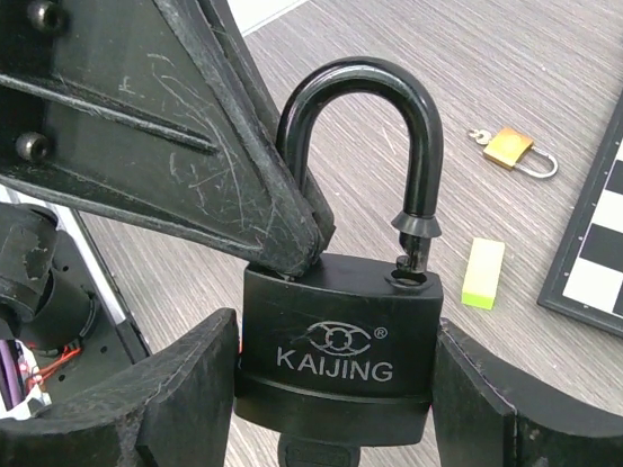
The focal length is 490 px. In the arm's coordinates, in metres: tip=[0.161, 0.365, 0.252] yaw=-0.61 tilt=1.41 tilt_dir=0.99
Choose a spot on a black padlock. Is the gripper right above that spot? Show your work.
Black padlock: pixel (339, 323)
Going straight down, the gripper lands at: (334, 326)
Gap right in the image ≈ 0.005 m
Gap up in the image ≈ -0.009 m
Image right, in the arm's axes = (cos(yaw), sin(yaw)) = (cos(-0.61), sin(-0.61)) = (0.820, -0.573)
Image up, in the arm's axes = (-sin(yaw), cos(yaw)) = (0.573, 0.820)
Move = gap right × image right + gap up × image up = 0.005 × (0.820, -0.573) + (-0.009) × (0.573, 0.820) = (-0.001, -0.010) m
Goal = tip + move = (0.161, 0.365) + (-0.001, -0.010) = (0.160, 0.355) m
Distance to move = √((-0.001)² + (-0.010)²) = 0.010 m
Lined up (within 0.02 m)? 0.010 < 0.02, so yes
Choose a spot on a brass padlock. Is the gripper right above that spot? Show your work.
Brass padlock: pixel (505, 145)
Going straight down, the gripper lands at: (334, 326)
Gap right in the image ≈ 0.120 m
Gap up in the image ≈ 0.268 m
Image right, in the arm's axes = (cos(yaw), sin(yaw)) = (cos(-0.61), sin(-0.61)) = (0.820, -0.573)
Image up, in the arm's axes = (-sin(yaw), cos(yaw)) = (0.573, 0.820)
Move = gap right × image right + gap up × image up = 0.120 × (0.820, -0.573) + 0.268 × (0.573, 0.820) = (0.252, 0.151) m
Goal = tip + move = (0.161, 0.365) + (0.252, 0.151) = (0.413, 0.516) m
Distance to move = √(0.252² + 0.151²) = 0.294 m
Lined up (within 0.02 m)? 0.294 ≥ 0.02, so no
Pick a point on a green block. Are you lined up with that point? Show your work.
Green block: pixel (482, 276)
Going straight down, the gripper lands at: (334, 326)
Gap right in the image ≈ 0.080 m
Gap up in the image ≈ 0.128 m
Image right, in the arm's axes = (cos(yaw), sin(yaw)) = (cos(-0.61), sin(-0.61)) = (0.820, -0.573)
Image up, in the arm's axes = (-sin(yaw), cos(yaw)) = (0.573, 0.820)
Move = gap right × image right + gap up × image up = 0.080 × (0.820, -0.573) + 0.128 × (0.573, 0.820) = (0.139, 0.059) m
Goal = tip + move = (0.161, 0.365) + (0.139, 0.059) = (0.300, 0.424) m
Distance to move = √(0.139² + 0.059²) = 0.151 m
Lined up (within 0.02 m)? 0.151 ≥ 0.02, so no
